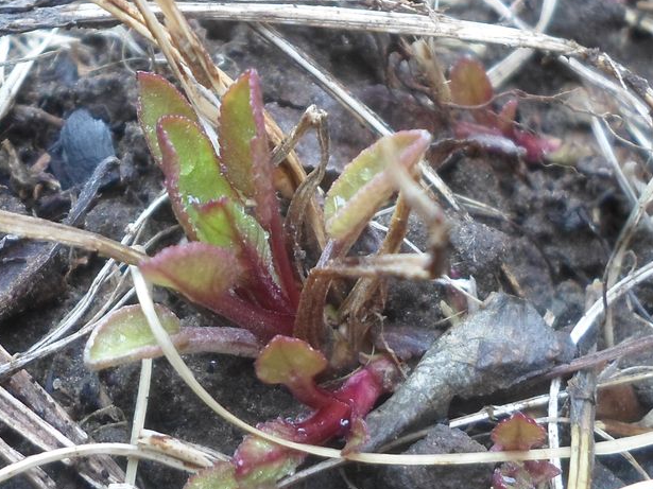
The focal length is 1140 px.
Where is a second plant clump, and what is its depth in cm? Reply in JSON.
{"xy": [255, 281], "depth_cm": 15.9}
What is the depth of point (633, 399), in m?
0.165
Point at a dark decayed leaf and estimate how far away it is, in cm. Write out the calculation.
Location: (471, 364)
Endpoints: (368, 429), (545, 322)
Span in pixels = √((545 - 368)² + (429 - 322)²) = 207 px
Physical span ≈ 2.9 cm
Distance from the camera = focal length · physical span / span in pixels = 1140 · 2.9 / 207 = 16.0 cm
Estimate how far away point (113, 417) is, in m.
0.164
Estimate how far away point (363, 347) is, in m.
0.164
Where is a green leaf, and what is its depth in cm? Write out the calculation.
Location: (144, 344)
Endpoints: (85, 342), (257, 339)
Span in pixels = √((257 - 85)² + (342 - 339)²) = 172 px
Physical span ≈ 2.3 cm
Distance from the camera = focal length · physical span / span in pixels = 1140 · 2.3 / 172 = 15.2 cm
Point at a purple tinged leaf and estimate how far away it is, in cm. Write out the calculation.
Location: (255, 170)
Endpoints: (234, 84), (293, 303)
Span in pixels = √((293 - 234)² + (303 - 84)²) = 227 px
Physical span ≈ 3.1 cm
Distance from the camera = focal length · physical span / span in pixels = 1140 · 3.1 / 227 = 15.6 cm
